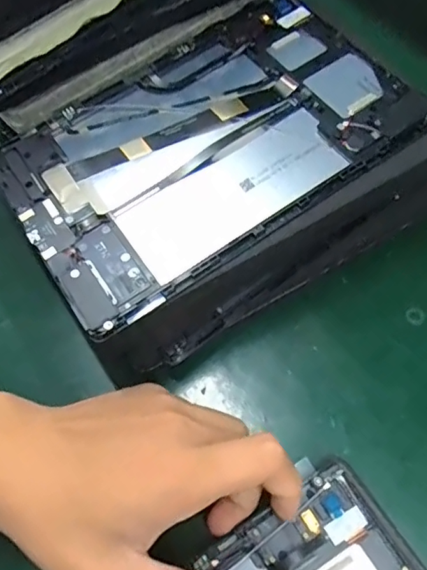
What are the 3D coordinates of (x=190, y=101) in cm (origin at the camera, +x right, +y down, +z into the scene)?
(-1.4, -11.7, 31.7)

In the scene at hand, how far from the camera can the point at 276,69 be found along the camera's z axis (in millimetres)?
325

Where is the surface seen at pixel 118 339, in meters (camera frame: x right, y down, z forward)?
(-0.050, 0.029, 0.264)

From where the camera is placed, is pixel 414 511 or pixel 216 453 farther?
pixel 414 511

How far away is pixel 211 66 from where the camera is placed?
0.331 m

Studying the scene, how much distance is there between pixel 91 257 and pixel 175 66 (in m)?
0.151

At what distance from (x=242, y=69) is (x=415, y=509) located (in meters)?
0.285

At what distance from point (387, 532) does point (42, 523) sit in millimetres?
175

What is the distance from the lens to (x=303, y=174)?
11.33 inches

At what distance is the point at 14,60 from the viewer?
30.1cm

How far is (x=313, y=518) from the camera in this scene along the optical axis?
0.269 meters

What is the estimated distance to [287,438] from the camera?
0.305 meters

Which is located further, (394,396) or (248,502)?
(394,396)

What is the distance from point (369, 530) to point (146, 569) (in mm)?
118

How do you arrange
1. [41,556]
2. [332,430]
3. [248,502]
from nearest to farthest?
1. [41,556]
2. [248,502]
3. [332,430]

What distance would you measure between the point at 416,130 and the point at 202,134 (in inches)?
4.96

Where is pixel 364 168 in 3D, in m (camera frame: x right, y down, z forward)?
(0.087, -0.067, 0.288)

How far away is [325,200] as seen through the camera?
0.282 m

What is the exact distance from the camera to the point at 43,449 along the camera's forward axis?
0.778 feet

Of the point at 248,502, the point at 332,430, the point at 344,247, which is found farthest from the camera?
the point at 344,247

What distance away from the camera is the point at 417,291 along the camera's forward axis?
33.8cm

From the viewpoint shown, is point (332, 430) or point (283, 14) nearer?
point (332, 430)

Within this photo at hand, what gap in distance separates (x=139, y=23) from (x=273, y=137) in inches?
5.31
